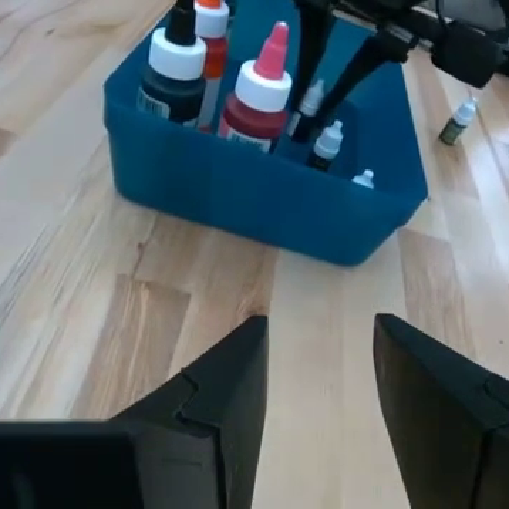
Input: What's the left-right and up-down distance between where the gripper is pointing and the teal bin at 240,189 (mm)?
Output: 35 mm left / 2 mm up
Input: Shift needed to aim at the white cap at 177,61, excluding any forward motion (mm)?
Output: 64 mm left / 69 mm up
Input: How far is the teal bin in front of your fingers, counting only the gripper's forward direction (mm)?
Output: 165 mm
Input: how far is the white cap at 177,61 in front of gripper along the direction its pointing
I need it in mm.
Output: 151 mm
